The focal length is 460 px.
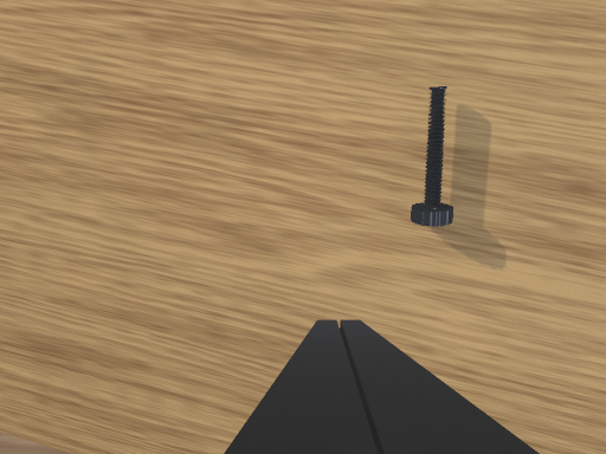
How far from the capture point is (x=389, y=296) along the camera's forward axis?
0.151 metres

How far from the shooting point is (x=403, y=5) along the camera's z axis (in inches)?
4.92

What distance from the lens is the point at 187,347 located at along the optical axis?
172 millimetres

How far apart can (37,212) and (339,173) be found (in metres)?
0.112

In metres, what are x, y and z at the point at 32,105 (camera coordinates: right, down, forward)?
(-0.092, -0.041, 0.155)

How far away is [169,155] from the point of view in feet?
0.494

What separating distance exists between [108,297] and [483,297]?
13.4 cm

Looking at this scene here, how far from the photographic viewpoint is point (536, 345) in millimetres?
146

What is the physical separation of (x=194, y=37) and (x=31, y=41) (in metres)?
0.056

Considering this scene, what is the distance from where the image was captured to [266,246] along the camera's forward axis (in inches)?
6.06

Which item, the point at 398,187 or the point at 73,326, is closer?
the point at 398,187

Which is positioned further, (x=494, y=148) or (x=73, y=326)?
(x=73, y=326)

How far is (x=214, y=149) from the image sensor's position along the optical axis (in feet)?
0.483

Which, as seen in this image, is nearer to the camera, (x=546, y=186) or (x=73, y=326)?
(x=546, y=186)

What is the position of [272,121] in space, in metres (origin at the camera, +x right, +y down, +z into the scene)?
(-0.009, -0.033, 0.141)

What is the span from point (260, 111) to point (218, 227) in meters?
0.042

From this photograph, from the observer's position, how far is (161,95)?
0.476ft
